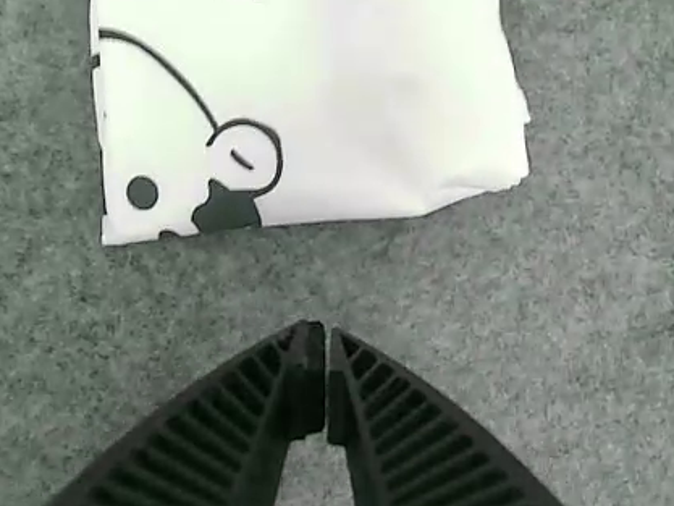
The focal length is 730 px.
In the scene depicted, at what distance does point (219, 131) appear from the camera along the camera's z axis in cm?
24.4

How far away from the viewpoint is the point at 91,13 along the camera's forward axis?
0.252 metres

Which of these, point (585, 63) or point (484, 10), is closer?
point (484, 10)

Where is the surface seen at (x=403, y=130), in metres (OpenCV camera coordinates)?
(0.023, -0.043, 0.253)

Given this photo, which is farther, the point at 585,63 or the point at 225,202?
the point at 585,63

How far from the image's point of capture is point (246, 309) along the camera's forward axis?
257 mm

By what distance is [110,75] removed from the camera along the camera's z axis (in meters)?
0.235

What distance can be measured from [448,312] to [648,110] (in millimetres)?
122

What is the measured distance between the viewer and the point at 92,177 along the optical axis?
0.249 meters

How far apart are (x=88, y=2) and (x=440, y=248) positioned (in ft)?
0.497

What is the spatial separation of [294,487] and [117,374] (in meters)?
0.072

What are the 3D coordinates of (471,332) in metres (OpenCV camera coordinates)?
(0.051, 0.030, 0.273)

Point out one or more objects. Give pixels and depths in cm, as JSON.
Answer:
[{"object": "white shirt", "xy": [303, 15], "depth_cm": 25.5}]

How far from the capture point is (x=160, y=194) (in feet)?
0.782

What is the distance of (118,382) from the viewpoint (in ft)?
0.809

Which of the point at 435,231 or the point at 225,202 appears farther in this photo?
the point at 435,231

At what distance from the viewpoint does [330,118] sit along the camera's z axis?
25.1 cm

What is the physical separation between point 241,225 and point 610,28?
0.575 ft
